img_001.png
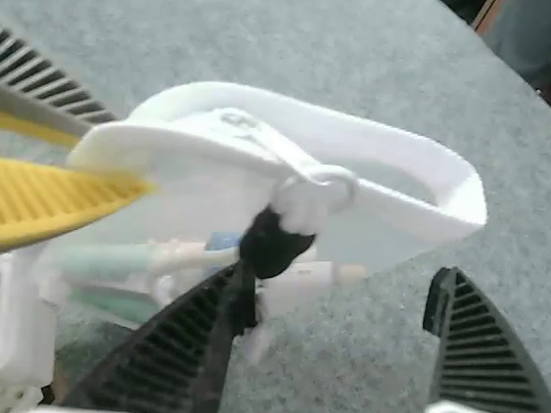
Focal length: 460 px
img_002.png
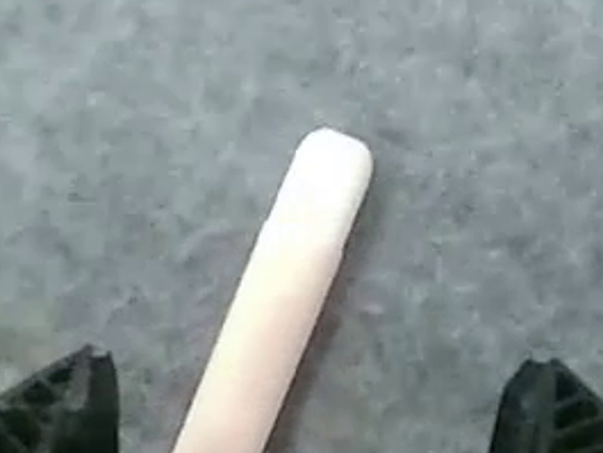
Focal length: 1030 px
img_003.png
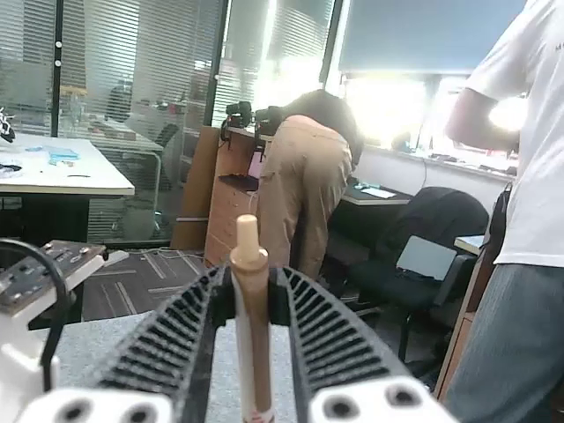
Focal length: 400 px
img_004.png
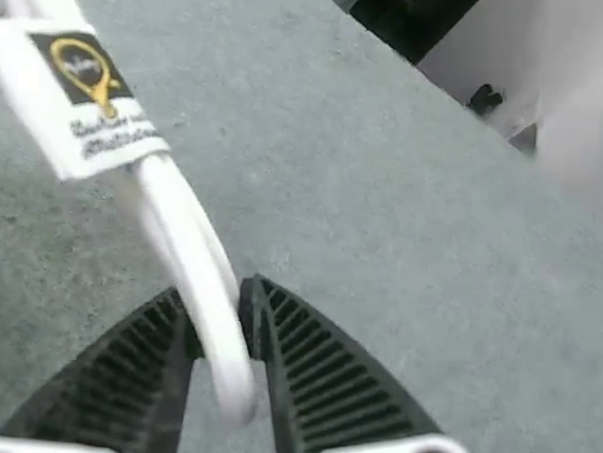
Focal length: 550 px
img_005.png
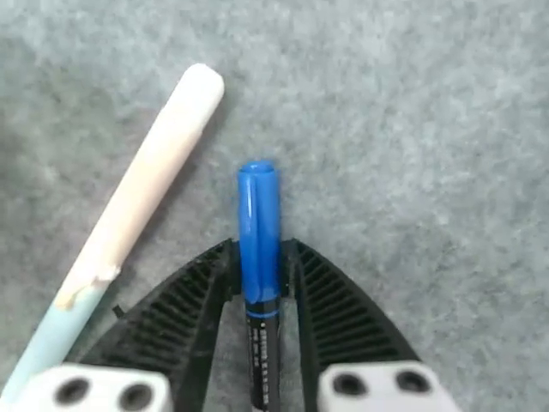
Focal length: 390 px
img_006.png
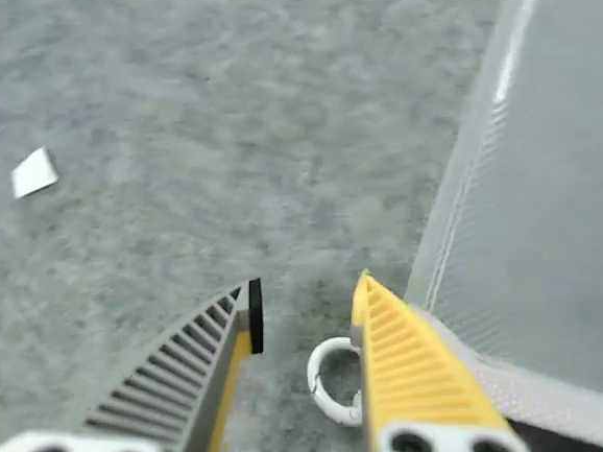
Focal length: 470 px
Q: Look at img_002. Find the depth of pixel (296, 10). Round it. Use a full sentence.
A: The distance from the camera to pixel (296, 10) is 14 centimetres.
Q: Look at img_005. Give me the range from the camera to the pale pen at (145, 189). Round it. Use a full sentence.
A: The pale pen at (145, 189) has a depth from the camera of 11 centimetres.
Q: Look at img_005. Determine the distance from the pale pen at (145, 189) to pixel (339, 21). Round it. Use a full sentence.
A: From the pale pen at (145, 189) to pixel (339, 21) it is 7 centimetres.
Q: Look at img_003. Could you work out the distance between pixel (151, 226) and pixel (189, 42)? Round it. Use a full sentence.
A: The estimated distance from pixel (189, 42) to pixel (151, 226) is 105 centimetres.
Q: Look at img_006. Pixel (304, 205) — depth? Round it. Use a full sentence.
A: Pixel (304, 205) sits 14 centimetres from the camera.
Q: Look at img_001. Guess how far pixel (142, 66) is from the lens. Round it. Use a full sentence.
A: Judging by eye, pixel (142, 66) is 40 centimetres from the camera.
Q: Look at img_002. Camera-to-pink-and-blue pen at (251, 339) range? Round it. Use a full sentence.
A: The distance from the camera to the pink-and-blue pen at (251, 339) comes out to 14 centimetres.
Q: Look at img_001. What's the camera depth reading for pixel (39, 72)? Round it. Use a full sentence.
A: Pixel (39, 72) has a depth from the camera of 12 centimetres.
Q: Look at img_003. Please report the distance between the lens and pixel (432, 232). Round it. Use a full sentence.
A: Pixel (432, 232) appears at a camera distance of 172 centimetres.
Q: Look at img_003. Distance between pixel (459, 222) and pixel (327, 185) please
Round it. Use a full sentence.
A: A string stretched from pixel (459, 222) to pixel (327, 185) would measure 58 centimetres.
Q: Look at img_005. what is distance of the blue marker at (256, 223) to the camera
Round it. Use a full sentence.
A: The estimated depth of the blue marker at (256, 223) from the camera is 11 centimetres.
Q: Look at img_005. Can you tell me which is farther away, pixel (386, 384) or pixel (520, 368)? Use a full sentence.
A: Of pixel (386, 384) and pixel (520, 368), the one sitting further away is pixel (520, 368).
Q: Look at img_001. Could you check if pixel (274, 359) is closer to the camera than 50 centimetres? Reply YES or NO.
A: YES
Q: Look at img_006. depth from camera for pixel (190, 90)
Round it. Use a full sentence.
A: Pixel (190, 90) lies at roughly 15 centimetres from the camera.
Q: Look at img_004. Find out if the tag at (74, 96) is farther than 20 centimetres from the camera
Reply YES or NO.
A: NO
